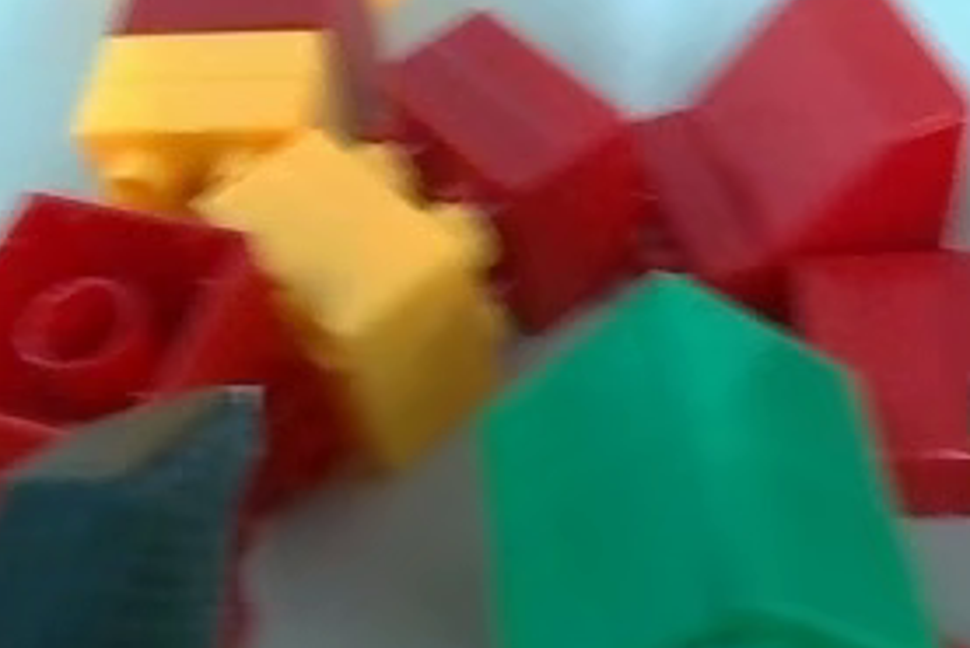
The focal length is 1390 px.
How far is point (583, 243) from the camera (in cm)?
17.5
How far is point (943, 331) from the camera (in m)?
0.161
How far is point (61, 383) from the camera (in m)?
0.142
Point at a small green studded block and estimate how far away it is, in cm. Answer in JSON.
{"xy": [709, 611], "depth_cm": 11.5}
